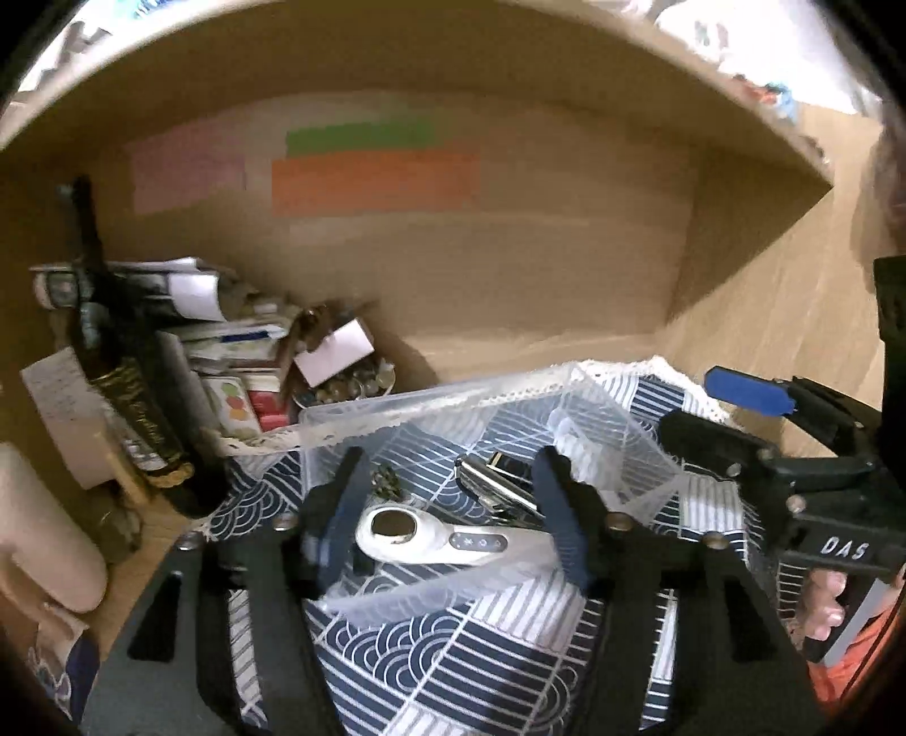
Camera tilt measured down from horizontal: 36 deg
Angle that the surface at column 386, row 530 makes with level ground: 1 deg
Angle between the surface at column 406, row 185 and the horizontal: 88 deg
